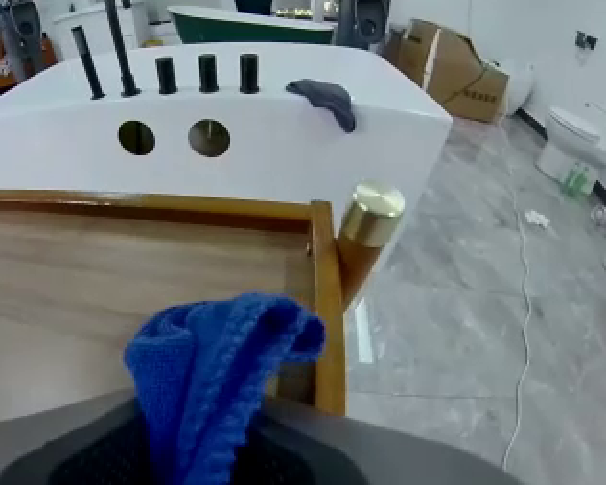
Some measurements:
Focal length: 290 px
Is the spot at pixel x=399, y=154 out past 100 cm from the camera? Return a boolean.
false
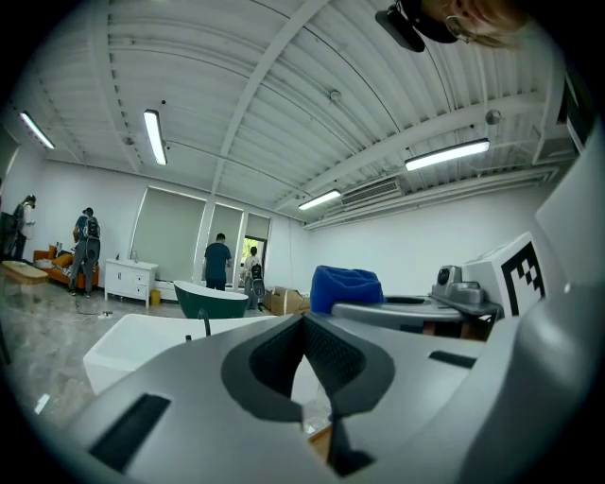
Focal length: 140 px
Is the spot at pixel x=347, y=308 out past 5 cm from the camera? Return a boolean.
true
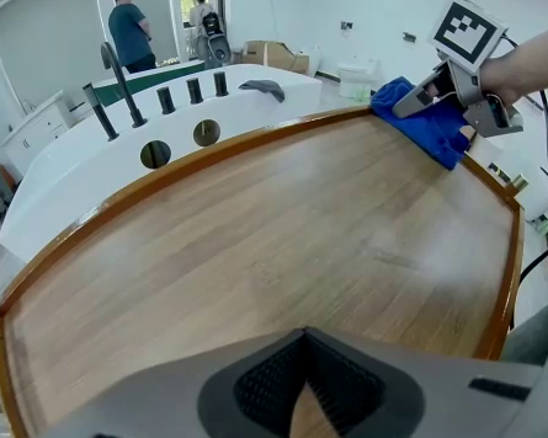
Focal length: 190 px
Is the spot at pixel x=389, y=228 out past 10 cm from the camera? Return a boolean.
true
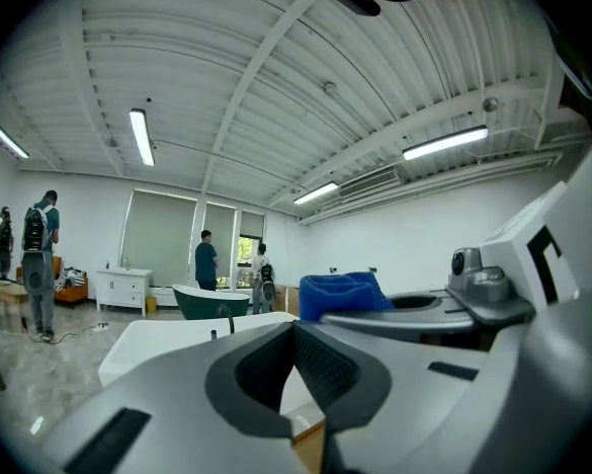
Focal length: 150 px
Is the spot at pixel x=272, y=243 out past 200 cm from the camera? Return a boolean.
true
